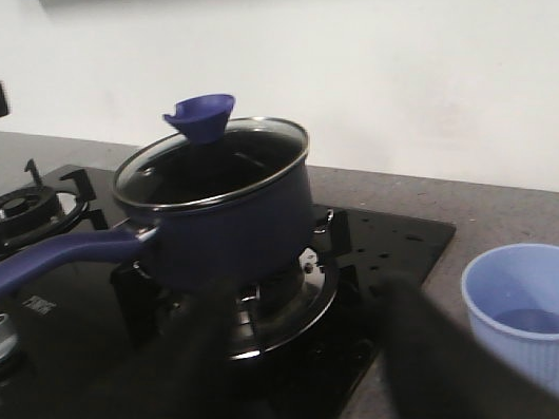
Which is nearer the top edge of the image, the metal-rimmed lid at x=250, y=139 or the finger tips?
the metal-rimmed lid at x=250, y=139
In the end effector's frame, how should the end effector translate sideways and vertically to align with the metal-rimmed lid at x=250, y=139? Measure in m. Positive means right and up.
[-0.052, -0.068]
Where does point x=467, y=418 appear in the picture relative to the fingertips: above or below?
below
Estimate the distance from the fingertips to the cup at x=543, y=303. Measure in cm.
26.9
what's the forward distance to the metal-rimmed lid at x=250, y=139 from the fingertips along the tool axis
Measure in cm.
35.5
